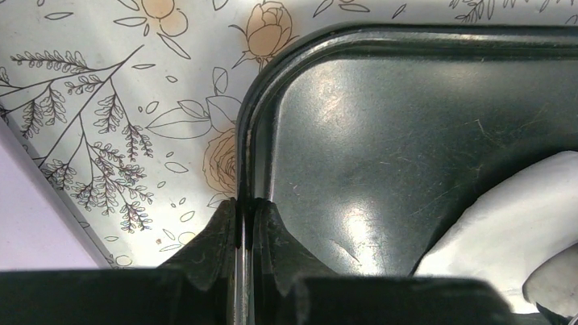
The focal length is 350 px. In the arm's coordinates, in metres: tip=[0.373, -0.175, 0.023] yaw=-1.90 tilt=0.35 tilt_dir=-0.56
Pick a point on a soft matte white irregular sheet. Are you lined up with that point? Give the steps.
Soft matte white irregular sheet: pixel (530, 218)
Going straight down, the gripper lands at: (248, 194)
Error right in the image ≈ 0.134 m
Error up in the image ≈ -0.012 m
Image right, in the arm's axes = (cos(yaw), sin(yaw)) = (cos(-1.90), sin(-1.90)) = (-0.323, -0.946)
Image up, in the arm's axes = (-sin(yaw), cos(yaw)) = (0.946, -0.323)
Move = error right × image right + error up × image up = 0.134 × (-0.323, -0.946) + (-0.012) × (0.946, -0.323) = (-0.055, -0.123) m
Target = tip + move = (0.373, -0.175) + (-0.055, -0.123) = (0.318, -0.298) m
Distance to move = √((-0.055)² + (-0.123)²) = 0.135 m
Lined up (within 0.02 m)? 0.135 ≥ 0.02, so no
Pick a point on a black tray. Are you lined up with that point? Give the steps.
Black tray: pixel (397, 116)
Going straight down, the gripper lands at: (248, 194)
Error right in the image ≈ 0.061 m
Error up in the image ≈ 0.038 m
Image right, in the arm's axes = (cos(yaw), sin(yaw)) = (cos(-1.90), sin(-1.90)) = (-0.323, -0.946)
Image up, in the arm's axes = (-sin(yaw), cos(yaw)) = (0.946, -0.323)
Move = error right × image right + error up × image up = 0.061 × (-0.323, -0.946) + 0.038 × (0.946, -0.323) = (0.016, -0.070) m
Target = tip + move = (0.373, -0.175) + (0.016, -0.070) = (0.389, -0.245) m
Distance to move = √(0.016² + (-0.070)²) = 0.072 m
Lined up (within 0.02 m)? 0.072 ≥ 0.02, so no
